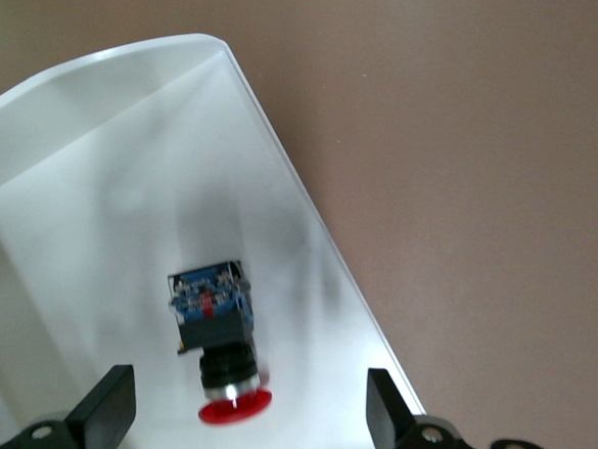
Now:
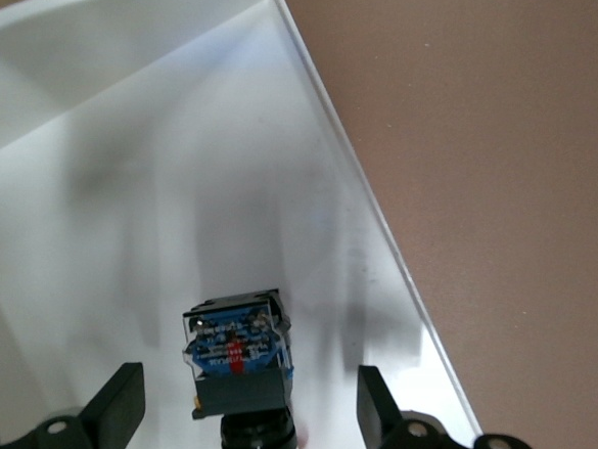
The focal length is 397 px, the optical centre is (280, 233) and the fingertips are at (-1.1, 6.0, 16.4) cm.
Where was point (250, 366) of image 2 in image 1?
[217, 311]
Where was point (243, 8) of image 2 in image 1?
[204, 59]
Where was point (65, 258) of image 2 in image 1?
[79, 248]
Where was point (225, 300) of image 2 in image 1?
[199, 267]
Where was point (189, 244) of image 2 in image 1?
[172, 231]
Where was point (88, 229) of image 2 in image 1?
[96, 226]
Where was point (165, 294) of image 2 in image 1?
[155, 270]
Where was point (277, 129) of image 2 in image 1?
[233, 144]
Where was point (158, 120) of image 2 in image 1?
[146, 140]
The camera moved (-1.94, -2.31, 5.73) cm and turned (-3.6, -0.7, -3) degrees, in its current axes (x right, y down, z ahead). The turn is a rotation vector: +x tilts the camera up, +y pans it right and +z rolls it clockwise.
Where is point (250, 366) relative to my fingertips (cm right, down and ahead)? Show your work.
Same point in image 1: (217, 311)
Lens distortion: small
With the camera's turn undone = (217, 311) rotated by (3.6, 0.7, 3) degrees = (219, 282)
Parallax in y = 282 - 366 = -84 px
Pixels from centre = 282 - 233 = 49 px
Depth = (focal length * move down - pixels from centre * move ahead) / parallax = (397 * (-2.31) - 49 * 5.73) / (-84) = (-917.07 - 280.77) / (-84) = -1197.84 / (-84) = 14.3 cm
Right of the camera = (x - centre x) * depth / focal length = (250 - 280) * 14.3 / 397 = -1.1 cm
Down from the camera = (y - centre y) * depth / focal length = (366 - 233) * 14.3 / 397 = 4.8 cm
Offset = (right, down, depth) - fingertips = (-1.1, 4.8, 14.3) - (-1.1, 6.0, 16.4) = (0.0, -1.2, -2.1) cm
Between the fingers? maybe
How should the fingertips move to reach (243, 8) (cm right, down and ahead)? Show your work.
Same point in image 1: (204, 59)
Lens distortion: small
With the camera's turn undone = (204, 59) rotated by (3.6, 0.7, 3) degrees = (217, 25)
Parallax in x = 217 - 243 = -26 px
Pixels from centre = 217 - 280 = -63 px
Depth = (focal length * move right - pixels from centre * move ahead) / parallax = (397 * (-1.94) - (-63) * 5.73) / (-26) = (-770.18 - (-360.99)) / (-26) = -409.19 / (-26) = 15.7 cm
Right of the camera = (x - centre x) * depth / focal length = (243 - 280) * 15.7 / 397 = -1.5 cm
Down from the camera = (y - centre y) * depth / focal length = (8 - 233) * 15.7 / 397 = -8.9 cm
Offset = (right, down, depth) - fingertips = (-1.5, -8.9, 15.7) - (-1.1, 6.0, 16.4) = (-0.4, -14.9, -0.7) cm
Between the fingers? no
